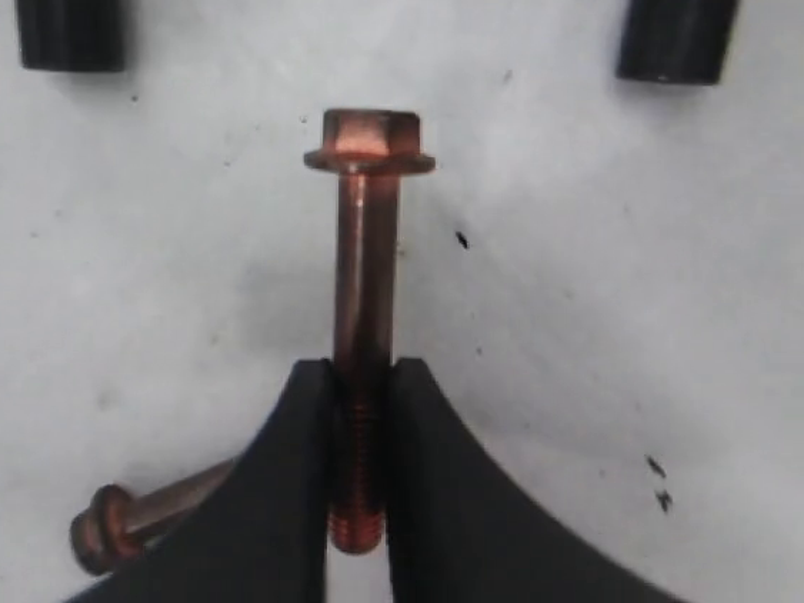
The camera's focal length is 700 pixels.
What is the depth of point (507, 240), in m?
0.15
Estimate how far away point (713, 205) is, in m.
0.15
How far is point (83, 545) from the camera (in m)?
0.16
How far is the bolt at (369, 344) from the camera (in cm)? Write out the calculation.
Actual size ≈ 7.0 cm
Endpoints: (369, 110), (369, 550)
Apparent size = 550 - 110 = 440 px
Depth = focal length · actual size / apparent size = 700 · 7.0 / 440 = 11.1 cm
